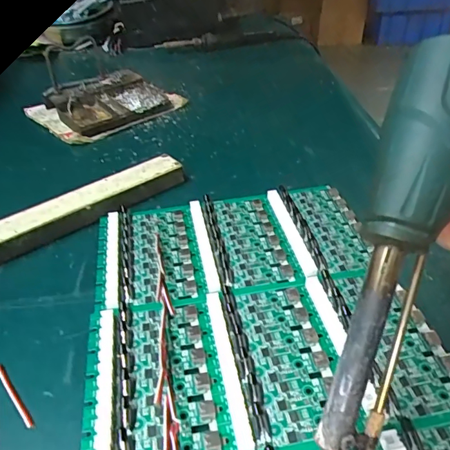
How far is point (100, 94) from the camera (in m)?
0.50
